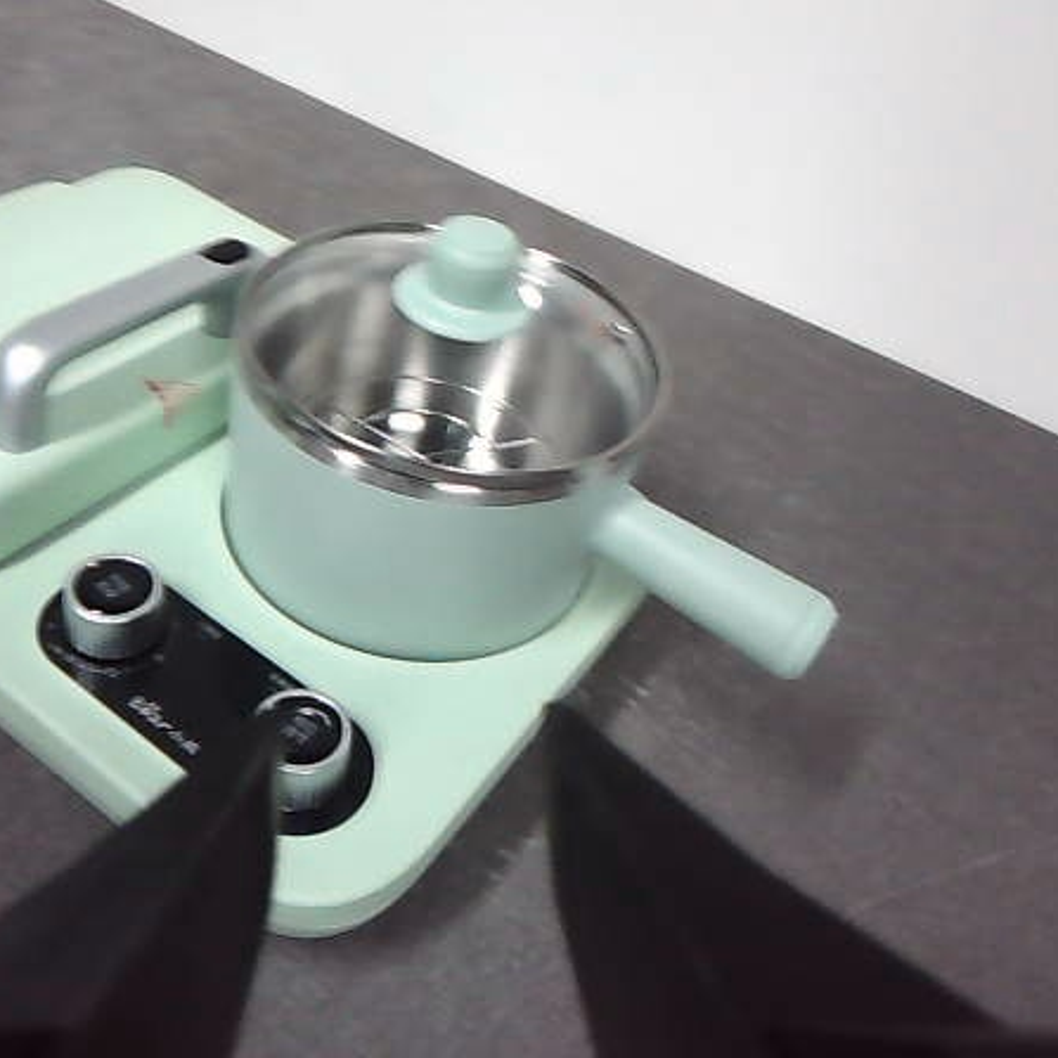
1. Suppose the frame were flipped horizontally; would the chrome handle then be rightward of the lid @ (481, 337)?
yes
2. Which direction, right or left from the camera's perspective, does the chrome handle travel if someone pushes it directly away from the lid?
left
